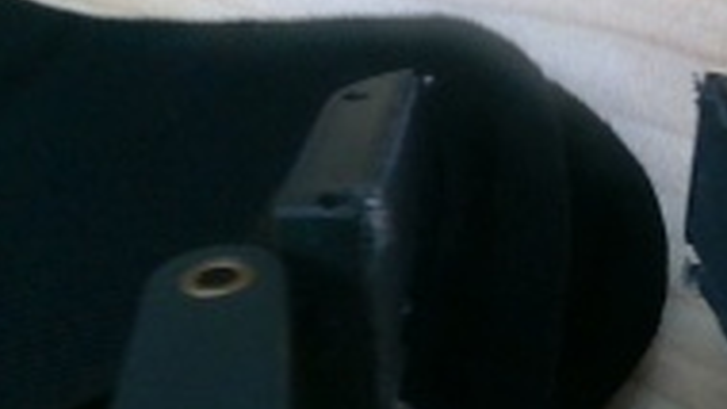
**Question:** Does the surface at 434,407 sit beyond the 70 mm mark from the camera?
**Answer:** Yes.

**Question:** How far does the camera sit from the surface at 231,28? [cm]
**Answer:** About 16 cm.

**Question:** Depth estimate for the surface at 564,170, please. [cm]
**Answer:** About 12 cm.

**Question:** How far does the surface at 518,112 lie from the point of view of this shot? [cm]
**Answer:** About 12 cm.

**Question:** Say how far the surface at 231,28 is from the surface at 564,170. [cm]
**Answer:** About 8 cm.

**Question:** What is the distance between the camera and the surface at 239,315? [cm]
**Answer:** About 7 cm.

